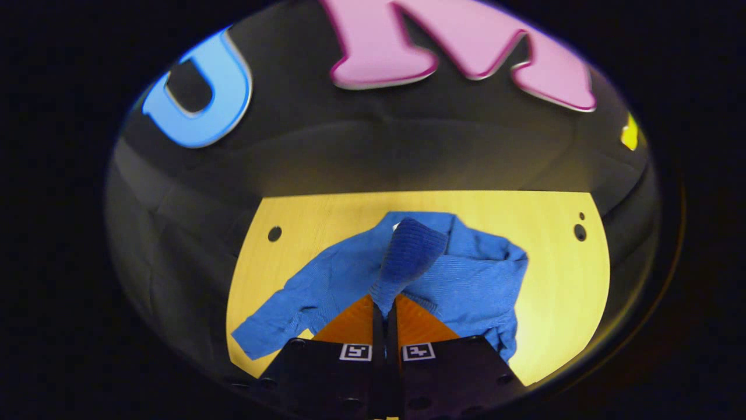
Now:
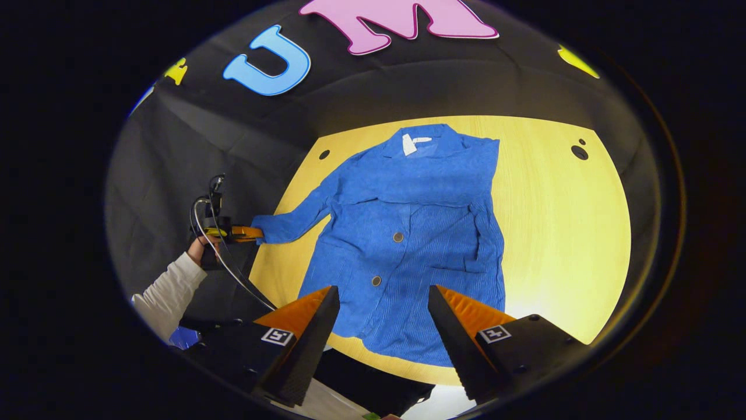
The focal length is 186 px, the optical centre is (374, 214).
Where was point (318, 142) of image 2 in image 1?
[262, 210]
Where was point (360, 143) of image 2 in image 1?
[326, 223]
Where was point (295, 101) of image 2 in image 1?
[227, 158]
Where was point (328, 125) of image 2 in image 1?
[277, 190]
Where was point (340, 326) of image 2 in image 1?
out of view
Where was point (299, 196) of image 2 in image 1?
[256, 295]
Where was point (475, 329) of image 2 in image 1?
on the gripper
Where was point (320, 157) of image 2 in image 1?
[270, 237]
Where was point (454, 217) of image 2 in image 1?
hidden
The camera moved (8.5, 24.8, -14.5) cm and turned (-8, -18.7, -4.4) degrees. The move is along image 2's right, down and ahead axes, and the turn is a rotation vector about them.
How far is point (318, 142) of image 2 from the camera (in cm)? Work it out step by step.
Same point in image 1: (262, 210)
Lens distortion: too large to triangulate
Depth ≈ 80.2 cm
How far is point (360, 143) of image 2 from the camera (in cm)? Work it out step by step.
Same point in image 1: (326, 223)
Lens distortion: too large to triangulate
Depth ≈ 62.3 cm
